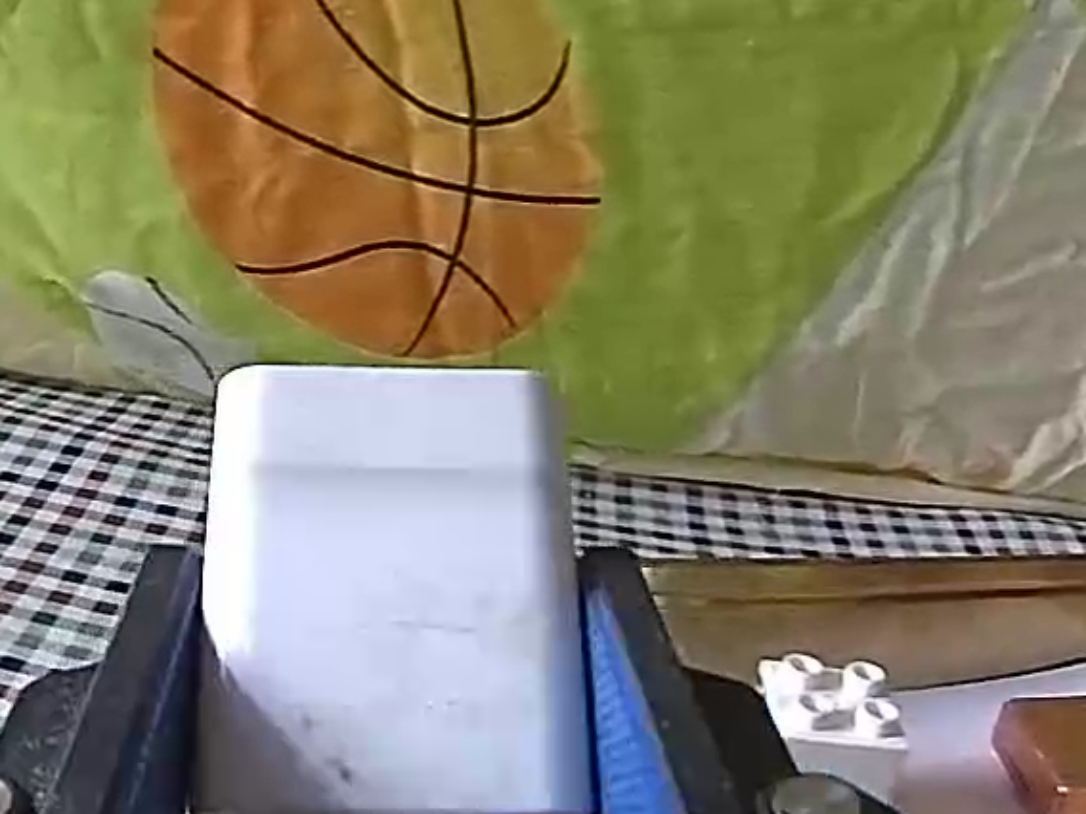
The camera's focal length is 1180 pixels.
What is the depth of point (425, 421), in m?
0.12
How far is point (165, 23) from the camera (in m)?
0.38
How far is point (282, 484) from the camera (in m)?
0.12
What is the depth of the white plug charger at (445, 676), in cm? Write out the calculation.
Real size ≈ 3.5 cm
Endpoints: (207, 672), (584, 679)
Size in the image = √((584 - 207)² + (679 - 672)²) = 377 px
Depth = focal length × real size / size in the image = 1180 × 3.5 / 377 = 11.0 cm
